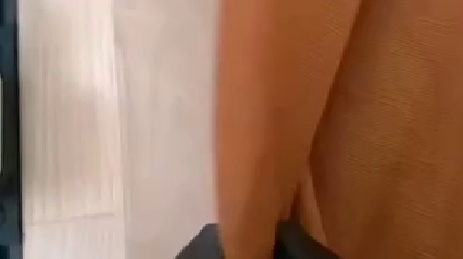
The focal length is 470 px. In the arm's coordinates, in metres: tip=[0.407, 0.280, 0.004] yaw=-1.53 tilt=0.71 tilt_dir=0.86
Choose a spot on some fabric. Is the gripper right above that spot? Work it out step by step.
Fabric: pixel (442, 112)
Where the gripper would land: (258, 239)
Gap right in the picture ~ 0.041 m
Gap up in the picture ~ 0.026 m
Picture right, in the arm's axes = (cos(yaw), sin(yaw)) = (cos(-1.53), sin(-1.53)) = (0.041, -0.999)
Picture up, in the arm's axes = (-sin(yaw), cos(yaw)) = (0.999, 0.041)
Move = gap right * picture right + gap up * picture up = 0.041 * (0.041, -0.999) + 0.026 * (0.999, 0.041) = (0.028, -0.040) m
Target = tip + move = (0.407, 0.280) + (0.028, -0.040) = (0.435, 0.240) m
Length of the move = sqrt(0.028**2 + (-0.040)**2) = 0.049 m
Lined up (within 0.02 m)? 0.049 >= 0.02, so no
